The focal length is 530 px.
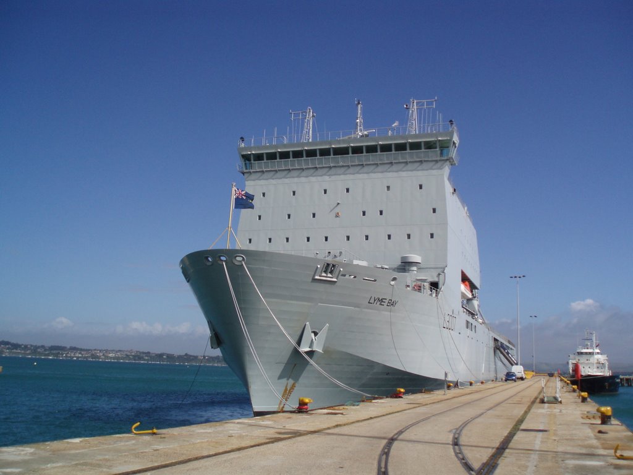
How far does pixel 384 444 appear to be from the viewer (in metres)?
8.30

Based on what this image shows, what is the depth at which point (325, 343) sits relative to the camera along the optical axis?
15664 mm

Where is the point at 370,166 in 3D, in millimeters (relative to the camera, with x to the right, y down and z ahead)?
(2277, -2979, 22156)

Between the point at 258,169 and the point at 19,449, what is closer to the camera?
the point at 19,449

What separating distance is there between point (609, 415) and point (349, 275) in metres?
7.54

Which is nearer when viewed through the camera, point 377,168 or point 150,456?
point 150,456

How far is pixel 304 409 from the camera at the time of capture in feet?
40.3

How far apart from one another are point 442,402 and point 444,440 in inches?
316

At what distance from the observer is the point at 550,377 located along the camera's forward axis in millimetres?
56406

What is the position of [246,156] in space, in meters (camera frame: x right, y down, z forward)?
(-3.06, -3.57, 23.14)

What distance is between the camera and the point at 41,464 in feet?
20.6

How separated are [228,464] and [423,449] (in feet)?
9.96

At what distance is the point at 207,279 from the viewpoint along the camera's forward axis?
15.4 m

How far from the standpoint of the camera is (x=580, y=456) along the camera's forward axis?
7.66 m

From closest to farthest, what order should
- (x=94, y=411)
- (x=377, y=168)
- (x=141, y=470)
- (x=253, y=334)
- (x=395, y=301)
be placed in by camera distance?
(x=141, y=470) → (x=253, y=334) → (x=395, y=301) → (x=377, y=168) → (x=94, y=411)

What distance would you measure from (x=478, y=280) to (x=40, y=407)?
27132mm

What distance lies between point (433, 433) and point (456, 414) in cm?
407

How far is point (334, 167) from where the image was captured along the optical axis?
73.2ft

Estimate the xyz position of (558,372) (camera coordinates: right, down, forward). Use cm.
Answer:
(1994, 1113, 4338)

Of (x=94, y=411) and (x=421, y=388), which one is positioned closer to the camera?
(x=421, y=388)

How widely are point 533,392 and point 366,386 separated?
12093 mm

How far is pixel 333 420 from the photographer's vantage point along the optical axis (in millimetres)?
10891

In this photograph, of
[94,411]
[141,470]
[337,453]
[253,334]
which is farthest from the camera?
[94,411]
